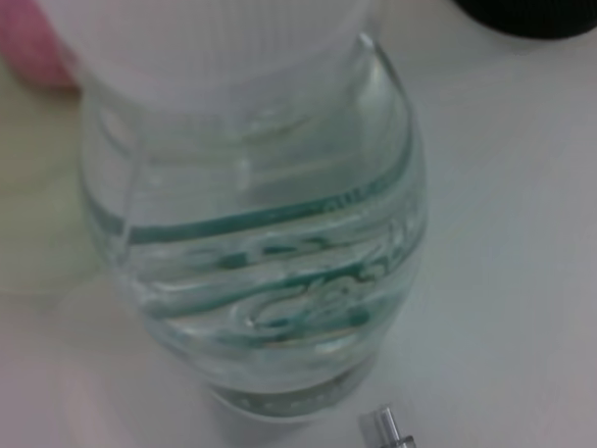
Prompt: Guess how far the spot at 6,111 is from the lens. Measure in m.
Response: I'd say 0.250 metres.

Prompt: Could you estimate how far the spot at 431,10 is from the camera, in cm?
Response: 26.2 centimetres.

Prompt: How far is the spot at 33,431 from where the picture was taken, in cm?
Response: Depth: 20.2 centimetres.

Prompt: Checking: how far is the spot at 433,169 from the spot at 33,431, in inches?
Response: Looks like 6.5 inches.

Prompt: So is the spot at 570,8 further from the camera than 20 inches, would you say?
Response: No

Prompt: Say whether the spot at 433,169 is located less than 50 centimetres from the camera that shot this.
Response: Yes

